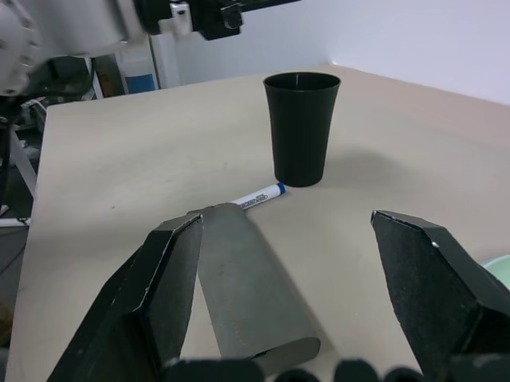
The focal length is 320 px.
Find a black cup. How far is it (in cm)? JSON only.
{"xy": [301, 127], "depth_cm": 30.7}
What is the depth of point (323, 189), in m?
0.347
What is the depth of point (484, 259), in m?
0.247
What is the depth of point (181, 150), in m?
0.446
